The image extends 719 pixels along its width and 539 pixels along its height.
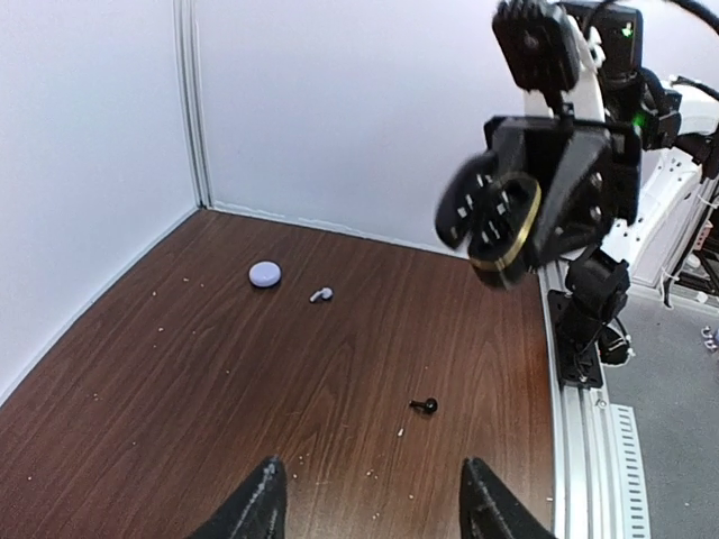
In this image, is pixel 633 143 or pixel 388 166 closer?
pixel 633 143

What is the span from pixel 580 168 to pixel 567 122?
46mm

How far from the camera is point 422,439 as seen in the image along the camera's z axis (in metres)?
0.388

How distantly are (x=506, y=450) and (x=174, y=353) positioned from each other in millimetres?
432

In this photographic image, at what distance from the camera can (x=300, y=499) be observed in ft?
1.072

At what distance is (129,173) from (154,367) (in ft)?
1.213

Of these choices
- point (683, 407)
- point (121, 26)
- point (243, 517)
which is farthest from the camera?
point (121, 26)

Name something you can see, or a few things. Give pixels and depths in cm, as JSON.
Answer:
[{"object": "small black earbud", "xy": [425, 405], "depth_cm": 41.7}]

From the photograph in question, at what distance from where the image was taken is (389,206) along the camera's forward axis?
70.7 centimetres

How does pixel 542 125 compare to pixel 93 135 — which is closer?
pixel 542 125

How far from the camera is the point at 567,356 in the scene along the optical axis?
0.476 metres

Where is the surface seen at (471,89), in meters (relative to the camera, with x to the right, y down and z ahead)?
(0.164, -0.309, 0.540)

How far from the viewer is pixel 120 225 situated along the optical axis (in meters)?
0.575

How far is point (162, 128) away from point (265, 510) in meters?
0.751

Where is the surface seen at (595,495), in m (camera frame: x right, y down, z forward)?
(0.254, 0.240, 0.325)

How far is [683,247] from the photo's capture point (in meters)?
0.556

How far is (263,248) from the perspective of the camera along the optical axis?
0.650 metres

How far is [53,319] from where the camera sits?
0.449 metres
